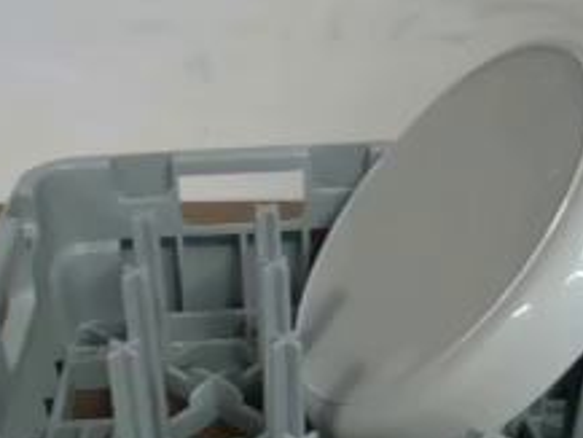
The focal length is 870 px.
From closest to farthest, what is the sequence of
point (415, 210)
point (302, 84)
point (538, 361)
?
1. point (538, 361)
2. point (415, 210)
3. point (302, 84)

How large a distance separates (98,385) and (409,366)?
186 mm

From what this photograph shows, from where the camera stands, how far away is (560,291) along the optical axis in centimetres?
25.0

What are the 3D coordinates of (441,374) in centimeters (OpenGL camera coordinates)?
(4.5, -4.7, -26.1)

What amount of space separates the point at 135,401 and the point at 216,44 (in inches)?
13.72

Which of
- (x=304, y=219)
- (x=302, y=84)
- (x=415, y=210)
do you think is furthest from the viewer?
(x=302, y=84)

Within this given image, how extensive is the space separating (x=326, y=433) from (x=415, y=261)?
0.232 ft

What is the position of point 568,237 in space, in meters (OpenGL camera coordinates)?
(0.080, -0.006, -0.255)

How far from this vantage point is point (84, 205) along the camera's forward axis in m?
0.43

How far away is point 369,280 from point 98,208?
0.15 metres

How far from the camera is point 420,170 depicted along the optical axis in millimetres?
364

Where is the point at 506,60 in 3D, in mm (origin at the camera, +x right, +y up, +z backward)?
(84, 61, -353)

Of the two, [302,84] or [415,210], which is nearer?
[415,210]

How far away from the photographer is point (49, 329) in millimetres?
397

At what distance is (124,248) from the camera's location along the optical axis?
0.44 m

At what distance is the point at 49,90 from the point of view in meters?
0.60

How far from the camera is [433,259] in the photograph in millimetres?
309

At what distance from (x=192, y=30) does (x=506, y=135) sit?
1.041 ft

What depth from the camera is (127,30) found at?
23.05 inches

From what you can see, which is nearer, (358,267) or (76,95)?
(358,267)

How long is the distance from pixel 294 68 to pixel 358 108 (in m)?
0.05

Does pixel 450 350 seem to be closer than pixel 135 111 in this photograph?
Yes

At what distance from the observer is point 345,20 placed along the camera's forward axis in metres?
0.58
